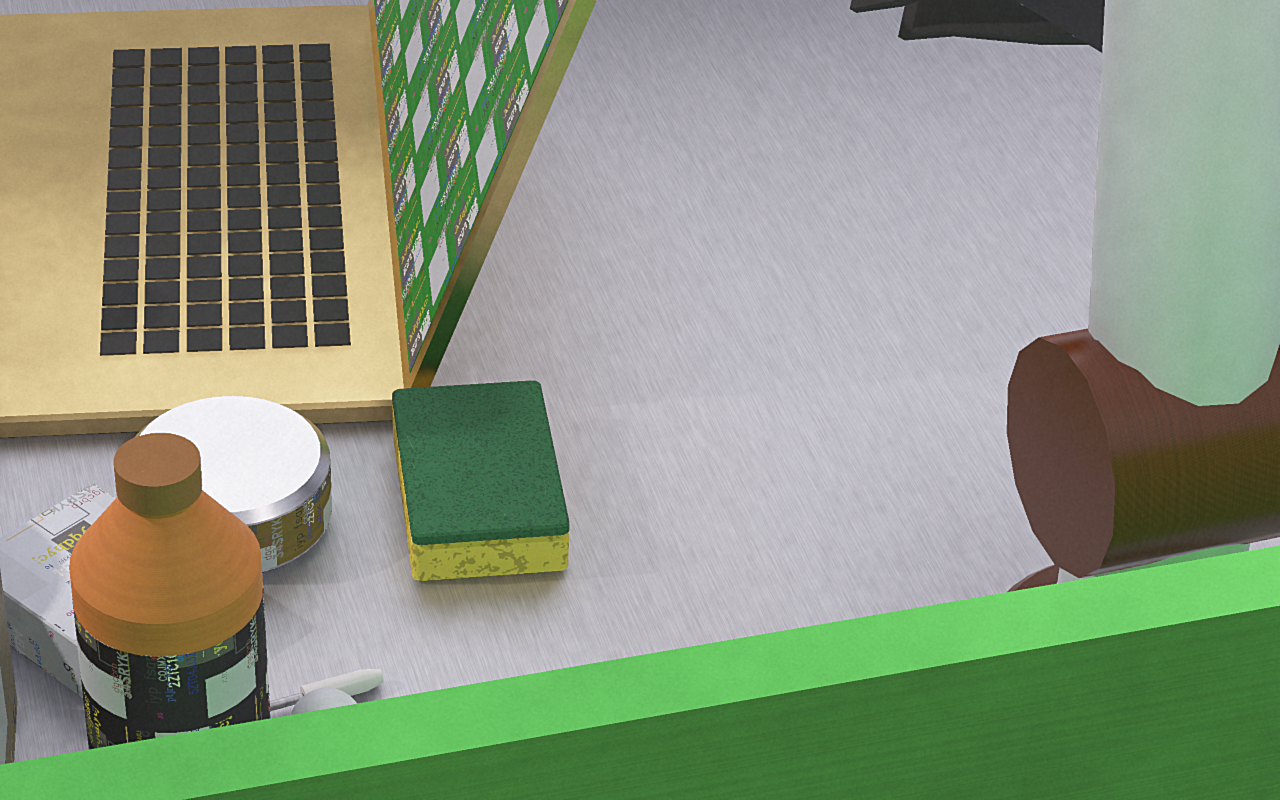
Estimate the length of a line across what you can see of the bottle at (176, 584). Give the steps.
Real size ~ 6.6 cm
Edge pixels: (72, 596), (261, 575)
Apparent size = sqrt((261 - 72)**2 + (596 - 575)**2) = 190 px
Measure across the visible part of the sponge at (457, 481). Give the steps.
Real size ~ 6.6 cm
Edge pixels: (400, 485), (559, 474)
Apparent size = sqrt((559 - 400)**2 + (485 - 474)**2) = 159 px
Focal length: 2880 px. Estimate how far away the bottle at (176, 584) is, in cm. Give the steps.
Distance = focal length * real size / apparent size = 2880 * 6.6 / 190 = 100.0 cm
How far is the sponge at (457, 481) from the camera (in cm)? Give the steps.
Distance = focal length * real size / apparent size = 2880 * 6.6 / 159 = 119.5 cm
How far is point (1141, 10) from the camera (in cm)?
95.6
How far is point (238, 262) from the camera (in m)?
1.34
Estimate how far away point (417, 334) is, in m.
1.26
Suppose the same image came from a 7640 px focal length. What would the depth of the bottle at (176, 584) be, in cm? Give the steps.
Distance = focal length * real size / apparent size = 7640 * 6.6 / 190 = 265.4 cm
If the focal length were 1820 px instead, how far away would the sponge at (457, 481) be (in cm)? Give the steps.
Distance = focal length * real size / apparent size = 1820 * 6.6 / 159 = 75.5 cm
